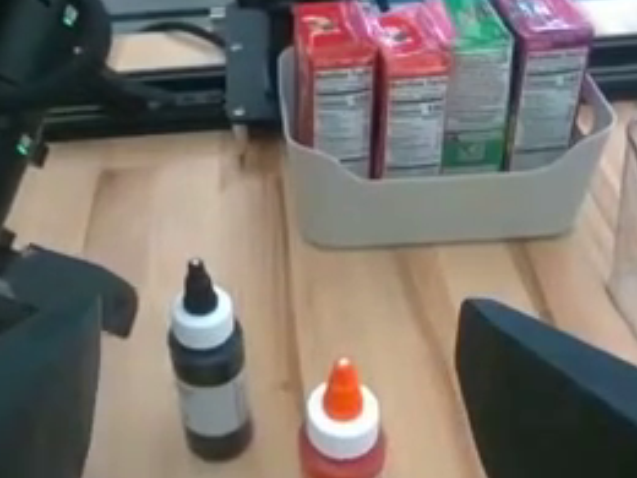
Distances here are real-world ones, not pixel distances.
The estimated distance from the spot at pixel (23, 96) to the spot at pixel (23, 155) is three centimetres.
Along the camera's viewing axis, the spot at pixel (170, 454) is forty centimetres out.
Along the camera's viewing axis, the spot at pixel (23, 155) is thirty centimetres out.
In this image, the depth of the spot at pixel (483, 172) is roughly fifty-four centimetres.
The additional distance from the camera to the spot at pixel (165, 307), beyond the spot at pixel (23, 96), is twenty centimetres.
In this photo, of the spot at pixel (1, 84) and the spot at pixel (135, 420), the more distant one is the spot at pixel (135, 420).
Measured point to point, the spot at pixel (135, 420) and the spot at pixel (1, 84) are twenty-one centimetres apart.
